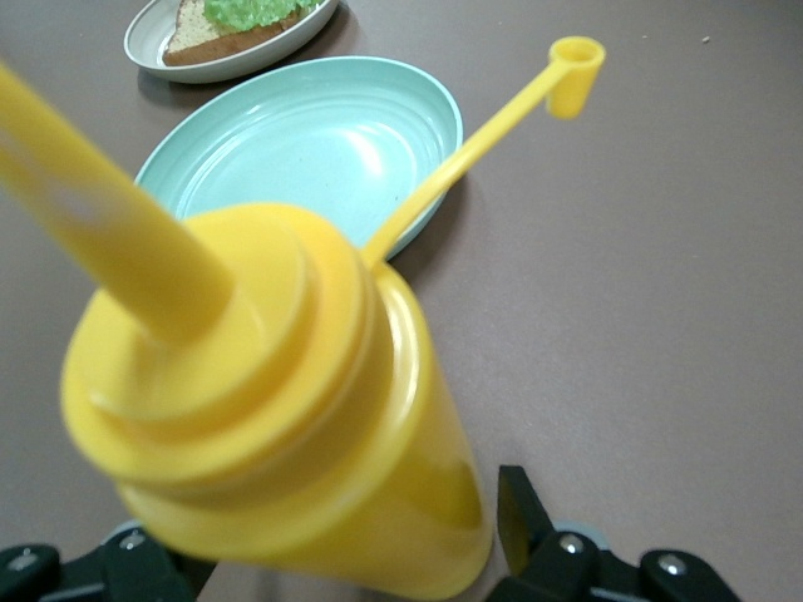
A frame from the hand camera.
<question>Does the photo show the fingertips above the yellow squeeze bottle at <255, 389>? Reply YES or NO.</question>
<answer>NO.</answer>
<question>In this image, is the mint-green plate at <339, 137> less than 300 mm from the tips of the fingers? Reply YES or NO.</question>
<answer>YES.</answer>
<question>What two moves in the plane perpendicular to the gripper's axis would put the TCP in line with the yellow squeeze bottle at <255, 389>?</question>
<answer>Slide 5 mm left and 65 mm up.</answer>
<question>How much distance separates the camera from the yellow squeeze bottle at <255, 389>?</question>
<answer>Maybe 47 mm.</answer>
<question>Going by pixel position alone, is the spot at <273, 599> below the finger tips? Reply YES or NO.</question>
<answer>YES.</answer>
